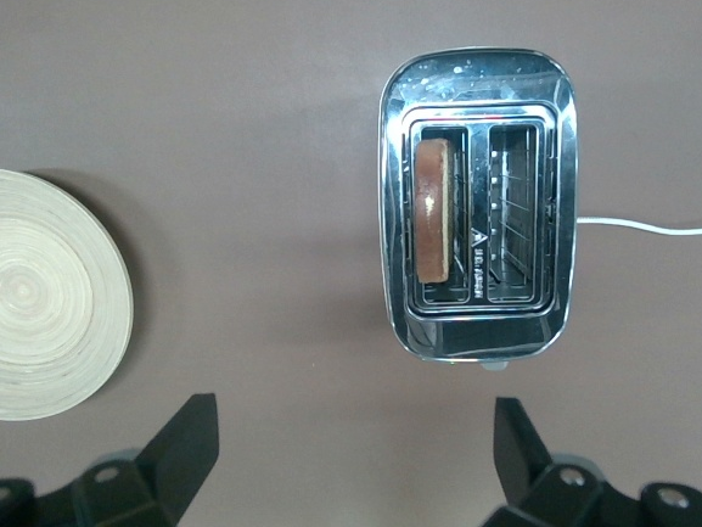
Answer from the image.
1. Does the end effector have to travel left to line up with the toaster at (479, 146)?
No.
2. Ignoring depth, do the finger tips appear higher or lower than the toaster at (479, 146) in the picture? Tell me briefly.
The finger tips are lower in the picture.
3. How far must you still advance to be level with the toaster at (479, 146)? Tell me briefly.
The approach depth from the fingertips to the toaster at (479, 146) is about 20.5 centimeters.
